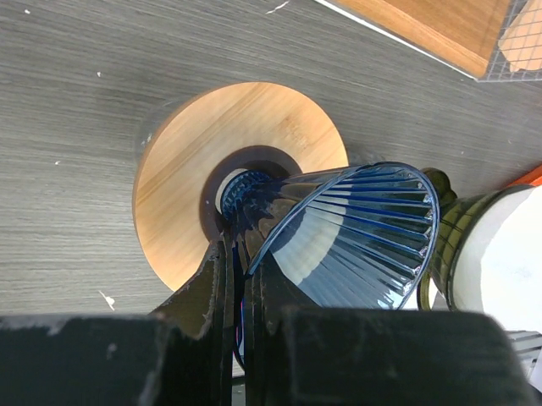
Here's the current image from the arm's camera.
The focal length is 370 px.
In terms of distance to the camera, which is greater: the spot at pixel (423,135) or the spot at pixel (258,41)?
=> spot at pixel (423,135)
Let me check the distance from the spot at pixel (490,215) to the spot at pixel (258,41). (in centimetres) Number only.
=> 22.1
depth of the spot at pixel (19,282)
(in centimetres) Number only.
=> 27.1
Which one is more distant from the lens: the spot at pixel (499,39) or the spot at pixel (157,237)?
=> spot at pixel (499,39)
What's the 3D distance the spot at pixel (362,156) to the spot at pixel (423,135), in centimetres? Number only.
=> 9.2
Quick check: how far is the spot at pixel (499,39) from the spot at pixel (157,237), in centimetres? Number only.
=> 48.4
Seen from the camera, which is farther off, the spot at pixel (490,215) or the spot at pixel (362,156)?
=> spot at pixel (362,156)
